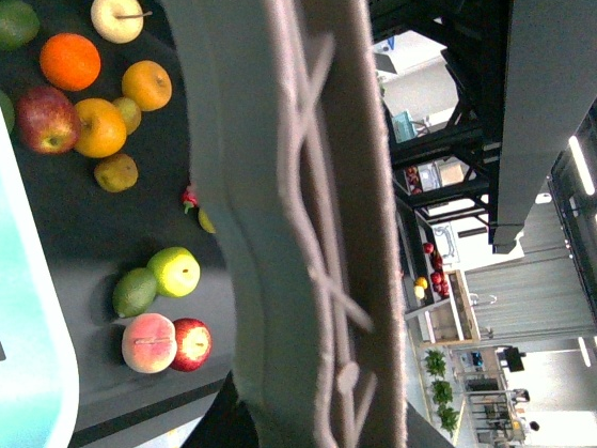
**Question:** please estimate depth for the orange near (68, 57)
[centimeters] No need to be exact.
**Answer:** 56cm.

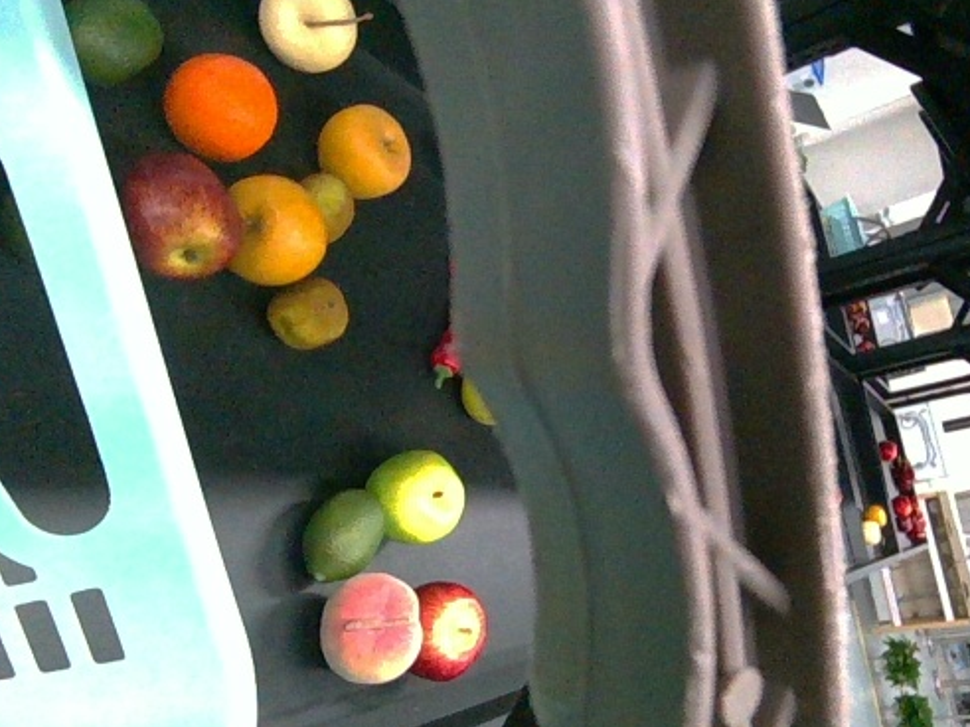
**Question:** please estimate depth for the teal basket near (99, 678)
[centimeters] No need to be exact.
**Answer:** 21cm.

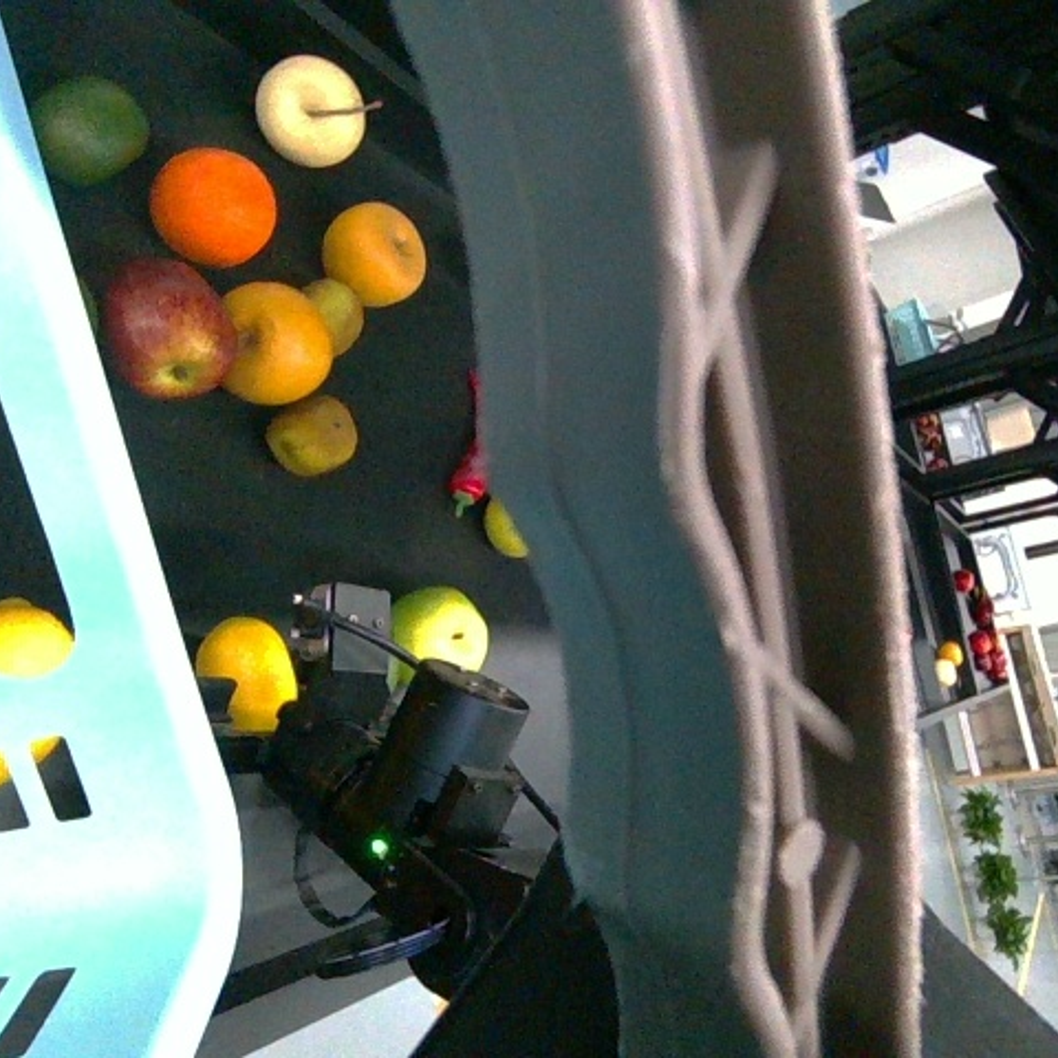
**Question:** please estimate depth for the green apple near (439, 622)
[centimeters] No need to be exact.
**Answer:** 64cm.

